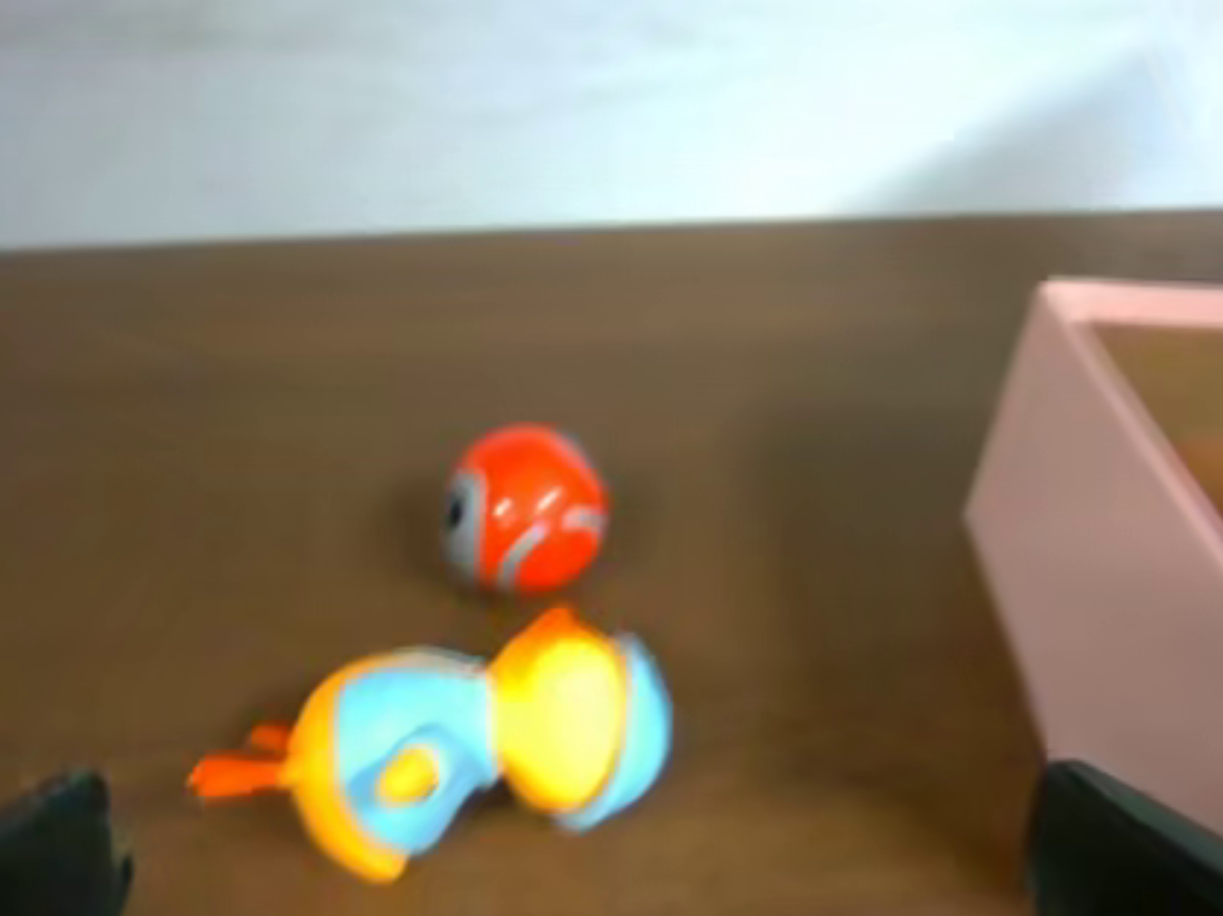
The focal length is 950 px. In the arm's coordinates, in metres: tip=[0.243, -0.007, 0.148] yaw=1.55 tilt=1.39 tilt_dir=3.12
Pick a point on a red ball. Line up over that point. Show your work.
Red ball: at (525, 519)
Spot straight below the gripper: below the picture
Error right in the picture ≈ -0.019 m
Error up in the picture ≈ 0.188 m
Picture right, in the arm's axes = (cos(yaw), sin(yaw)) = (cos(1.55), sin(1.55)) = (0.021, 1.000)
Picture up, in the arm's axes = (-sin(yaw), cos(yaw)) = (-1.000, 0.021)
Move = error right × picture right + error up × picture up = -0.019 × (0.021, 1.000) + 0.188 × (-1.000, 0.021) = (-0.188, -0.015) m
Goal = tip + move = (0.243, -0.007) + (-0.188, -0.015) = (0.055, -0.022) m
Length of the move = √((-0.188)² + (-0.015)²) = 0.189 m
Lined up already (within 0.02 m)? 0.189 ≥ 0.02, so no
